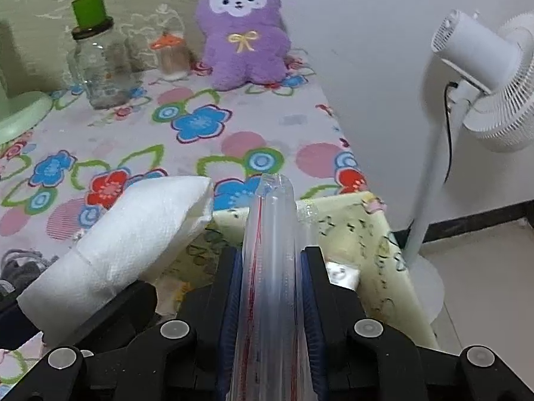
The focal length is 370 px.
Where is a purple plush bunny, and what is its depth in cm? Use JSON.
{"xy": [236, 14], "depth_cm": 53.5}
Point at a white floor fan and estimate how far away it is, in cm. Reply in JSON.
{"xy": [518, 70], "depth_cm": 52.2}
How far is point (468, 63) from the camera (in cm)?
55.7
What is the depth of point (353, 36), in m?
0.689
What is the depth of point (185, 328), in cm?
7.8
